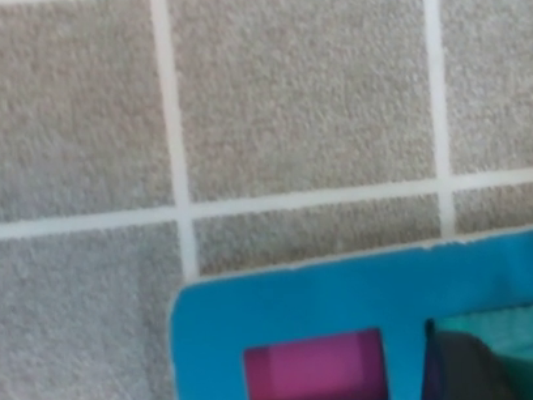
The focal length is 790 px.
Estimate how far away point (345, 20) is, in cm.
14.6
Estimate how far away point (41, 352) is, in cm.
14.5
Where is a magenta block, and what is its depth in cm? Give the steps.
Position in the image: (312, 374)
Edges: (247, 387), (383, 365)
Apparent span = √((383 − 247)² + (387 − 365)²) = 138 px
True span ≈ 2.5 cm
Depth = focal length × true span ÷ apparent span = 790 × 2.5 ÷ 138 = 14.3 cm
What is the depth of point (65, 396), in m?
0.146
